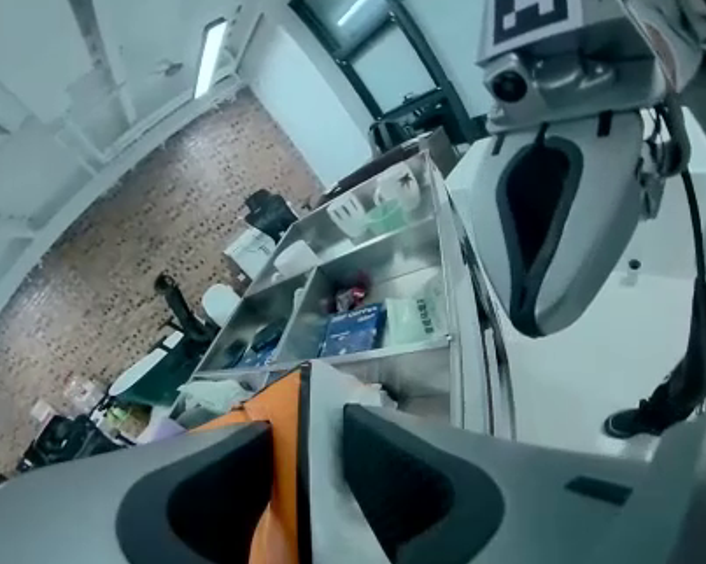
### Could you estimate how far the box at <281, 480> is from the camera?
8.2 centimeters.

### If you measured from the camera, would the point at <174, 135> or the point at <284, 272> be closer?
Looks like the point at <284, 272>.

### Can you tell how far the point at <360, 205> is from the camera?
Close to 62.7 centimeters.

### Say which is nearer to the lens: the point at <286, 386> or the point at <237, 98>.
The point at <286, 386>.

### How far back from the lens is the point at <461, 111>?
Its depth is about 227.5 centimeters.

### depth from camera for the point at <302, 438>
Depth: 8.7 centimeters.

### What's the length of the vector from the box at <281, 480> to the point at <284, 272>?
My estimate is 48.5 centimeters.

